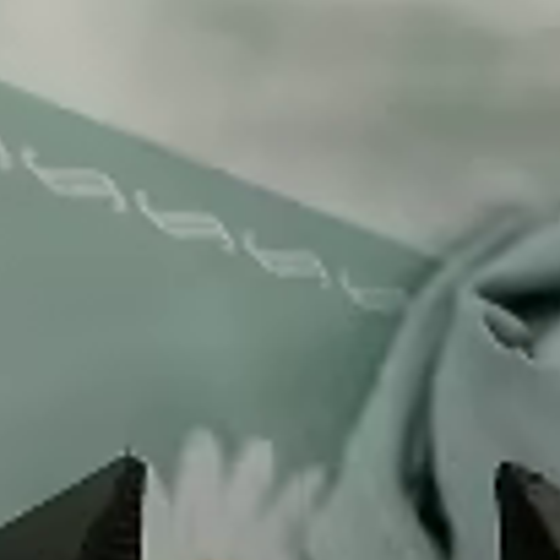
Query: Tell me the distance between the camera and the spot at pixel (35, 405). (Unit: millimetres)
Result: 350mm
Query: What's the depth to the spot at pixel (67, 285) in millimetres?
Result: 355mm
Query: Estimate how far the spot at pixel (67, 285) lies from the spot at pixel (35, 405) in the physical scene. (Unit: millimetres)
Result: 33mm
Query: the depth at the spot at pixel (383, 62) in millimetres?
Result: 403mm
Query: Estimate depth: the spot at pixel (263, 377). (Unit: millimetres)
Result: 380mm
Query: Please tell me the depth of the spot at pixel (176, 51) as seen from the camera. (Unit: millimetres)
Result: 373mm
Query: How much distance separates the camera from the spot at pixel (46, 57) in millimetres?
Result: 357mm
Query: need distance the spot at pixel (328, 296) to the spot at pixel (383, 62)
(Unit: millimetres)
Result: 75mm
